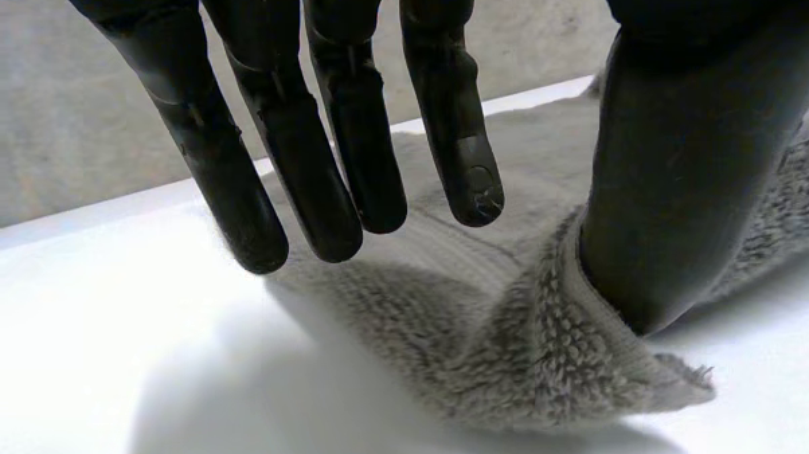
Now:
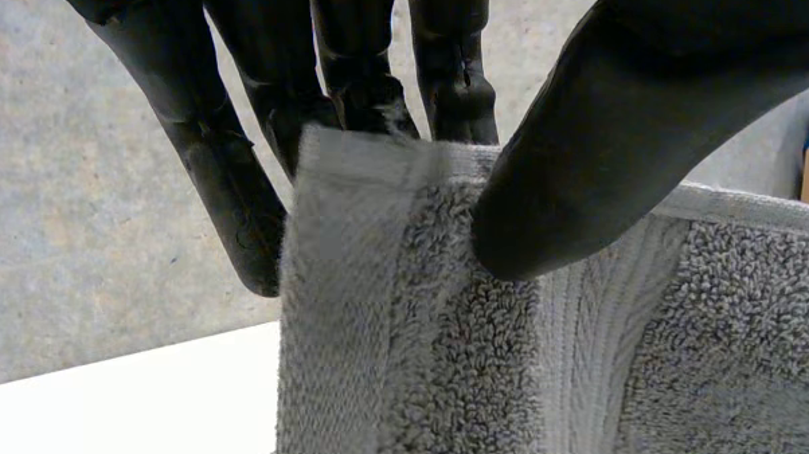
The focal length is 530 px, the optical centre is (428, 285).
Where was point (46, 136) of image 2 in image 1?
out of view
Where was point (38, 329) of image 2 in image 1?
[144, 142]
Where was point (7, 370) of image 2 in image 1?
[124, 183]
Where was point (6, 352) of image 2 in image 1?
[120, 165]
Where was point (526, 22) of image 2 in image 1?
out of view
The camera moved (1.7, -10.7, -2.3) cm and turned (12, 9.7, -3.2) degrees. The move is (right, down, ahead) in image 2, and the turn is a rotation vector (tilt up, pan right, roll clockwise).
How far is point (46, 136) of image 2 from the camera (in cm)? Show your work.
Match in image 1: out of view, so can't triangulate
Estimated depth ≈ 53.3 cm
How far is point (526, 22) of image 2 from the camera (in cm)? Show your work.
Match in image 1: out of view, so can't triangulate
Estimated depth ≈ 81.4 cm
